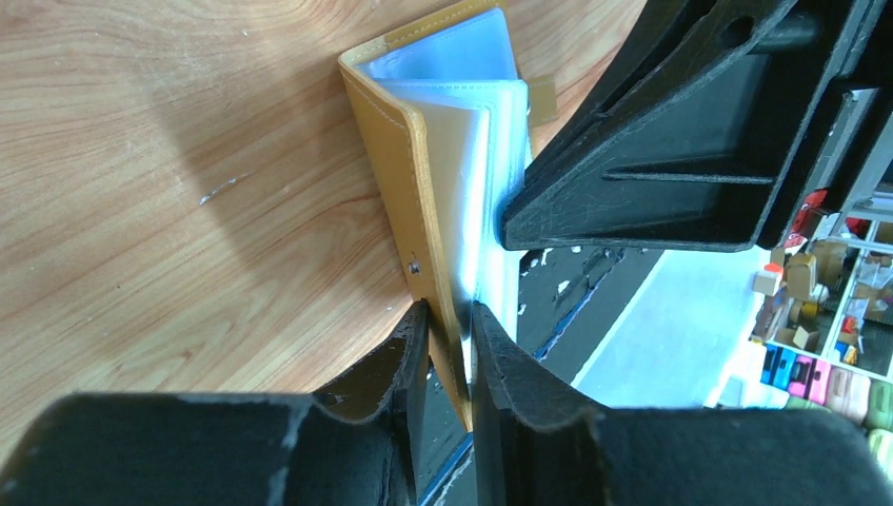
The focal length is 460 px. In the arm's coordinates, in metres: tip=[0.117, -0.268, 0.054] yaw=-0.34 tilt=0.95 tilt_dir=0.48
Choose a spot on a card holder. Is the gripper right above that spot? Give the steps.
Card holder: pixel (441, 102)
Spot straight below the gripper: (367, 277)
Error right in the image ≈ -0.008 m (measured parallel to the ground, though from here the point appears right of the landing spot)
Error up in the image ≈ 0.064 m
Image right, in the arm's axes = (cos(yaw), sin(yaw)) = (cos(-0.34), sin(-0.34)) = (0.943, -0.333)
Image up, in the arm's axes = (-sin(yaw), cos(yaw)) = (0.333, 0.943)
Move = error right × image right + error up × image up = -0.008 × (0.943, -0.333) + 0.064 × (0.333, 0.943) = (0.014, 0.063) m
Goal = tip + move = (0.117, -0.268) + (0.014, 0.063) = (0.131, -0.205) m
Length of the move = √(0.014² + 0.063²) = 0.065 m
Lined up (within 0.02 m)? 0.065 ≥ 0.02, so no
